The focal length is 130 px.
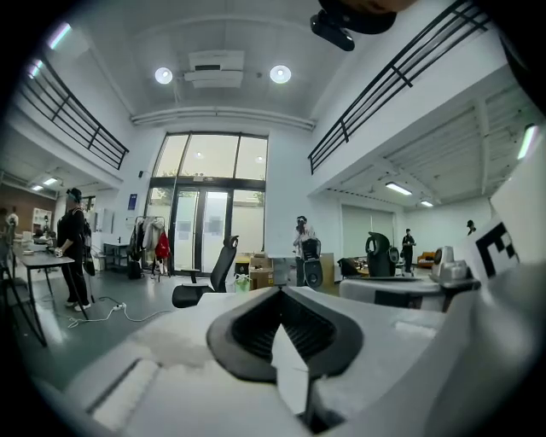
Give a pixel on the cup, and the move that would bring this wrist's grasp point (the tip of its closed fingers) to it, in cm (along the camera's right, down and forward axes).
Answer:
[242,282], offset (-19.7, 30.0, 56.7)

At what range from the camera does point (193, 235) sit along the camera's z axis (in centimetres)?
303.0

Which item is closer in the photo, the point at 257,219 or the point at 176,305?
the point at 176,305

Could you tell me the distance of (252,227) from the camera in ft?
11.190

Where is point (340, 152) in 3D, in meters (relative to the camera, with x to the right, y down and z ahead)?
(1.327, -1.407, 2.302)

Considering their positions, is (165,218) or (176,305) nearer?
(176,305)

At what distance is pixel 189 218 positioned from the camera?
3057mm

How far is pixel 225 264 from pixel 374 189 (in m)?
3.424

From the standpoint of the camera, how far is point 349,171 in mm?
2296

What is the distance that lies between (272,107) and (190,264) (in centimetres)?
515.9

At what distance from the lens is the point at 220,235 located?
10.477 feet

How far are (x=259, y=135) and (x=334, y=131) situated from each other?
2.356m

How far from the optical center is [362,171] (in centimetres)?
242.6

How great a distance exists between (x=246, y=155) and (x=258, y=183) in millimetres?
993

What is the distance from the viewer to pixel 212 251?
309.9 centimetres

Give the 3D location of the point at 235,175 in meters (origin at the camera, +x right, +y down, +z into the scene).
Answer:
(-1.132, -1.281, 3.430)

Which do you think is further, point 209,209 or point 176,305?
point 209,209

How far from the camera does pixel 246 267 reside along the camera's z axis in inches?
117.54
